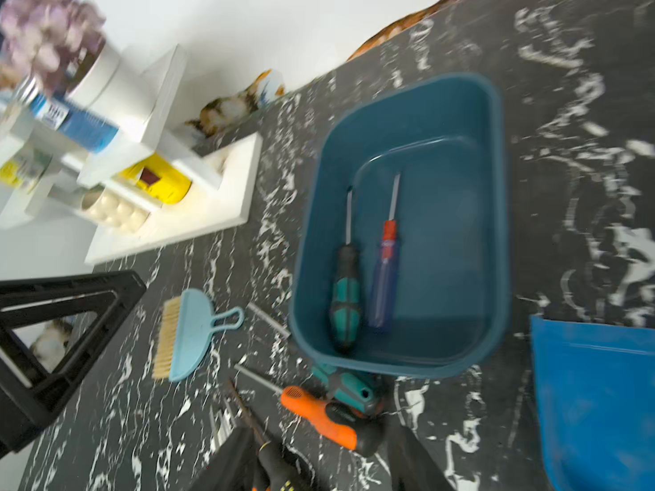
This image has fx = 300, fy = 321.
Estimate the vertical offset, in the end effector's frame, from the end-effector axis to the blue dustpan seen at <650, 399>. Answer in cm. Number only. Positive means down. 5.7
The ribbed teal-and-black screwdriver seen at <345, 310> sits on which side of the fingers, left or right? right
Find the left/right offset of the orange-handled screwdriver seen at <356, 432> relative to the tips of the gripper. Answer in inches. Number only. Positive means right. 1.0
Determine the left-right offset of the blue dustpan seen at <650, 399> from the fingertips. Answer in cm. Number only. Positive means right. 19.7
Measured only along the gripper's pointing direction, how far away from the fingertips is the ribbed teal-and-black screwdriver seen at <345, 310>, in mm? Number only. 168
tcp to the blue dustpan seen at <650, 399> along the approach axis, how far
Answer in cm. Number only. 6.8
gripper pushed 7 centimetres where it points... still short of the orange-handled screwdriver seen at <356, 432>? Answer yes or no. yes
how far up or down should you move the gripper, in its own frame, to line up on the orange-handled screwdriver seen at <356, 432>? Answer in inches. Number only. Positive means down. 4.8
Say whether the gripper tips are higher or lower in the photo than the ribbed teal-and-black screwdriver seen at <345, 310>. lower
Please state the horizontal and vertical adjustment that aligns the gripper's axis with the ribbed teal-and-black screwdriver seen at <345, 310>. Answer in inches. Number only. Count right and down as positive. 0.7, 2.5
